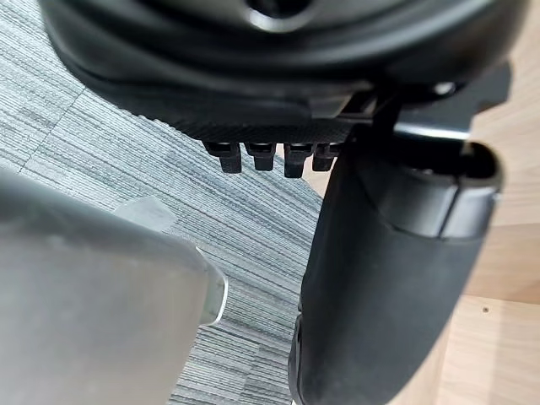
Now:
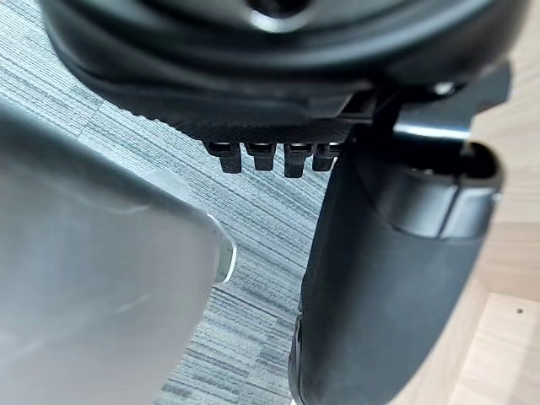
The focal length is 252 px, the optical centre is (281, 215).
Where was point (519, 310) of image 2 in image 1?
[485, 309]
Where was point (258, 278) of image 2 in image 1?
[237, 303]
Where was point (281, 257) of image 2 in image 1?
[260, 279]
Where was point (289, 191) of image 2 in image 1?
[264, 210]
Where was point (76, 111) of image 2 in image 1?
[24, 135]
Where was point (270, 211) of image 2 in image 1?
[245, 231]
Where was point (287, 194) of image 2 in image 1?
[262, 213]
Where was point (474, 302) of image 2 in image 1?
hidden
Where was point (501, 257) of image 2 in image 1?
hidden
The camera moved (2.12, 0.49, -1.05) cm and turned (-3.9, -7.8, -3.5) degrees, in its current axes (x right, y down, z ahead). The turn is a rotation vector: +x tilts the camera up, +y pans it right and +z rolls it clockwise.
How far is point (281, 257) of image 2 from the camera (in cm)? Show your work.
Same point in image 1: (260, 279)
Lens distortion: small
Corrected for the turn = (260, 279) rotated by (3.9, 7.8, 3.5) degrees = (291, 261)
Disparity in x = 291 - 281 = 10 px
Pixels from centre = 291 - 281 = 10 px
Depth = (focal length * move right - pixels from centre * move ahead) / disparity = (252 * 2.12 - 10 * (-1.05)) / 10 = (534.24 - (-10.5)) / 10 = 544.74 / 10 = 54.5 cm
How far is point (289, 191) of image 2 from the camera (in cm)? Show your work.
Same point in image 1: (264, 210)
Lens distortion: small
Corrected for the turn = (264, 210) rotated by (3.9, 7.8, 3.5) degrees = (299, 193)
Disparity in x = 299 - 289 = 10 px
Pixels from centre = 299 - 281 = 18 px
Depth = (focal length * move right - pixels from centre * move ahead) / disparity = (252 * 2.12 - 18 * (-1.05)) / 10 = (534.24 - (-18.9)) / 10 = 553.14 / 10 = 55.3 cm
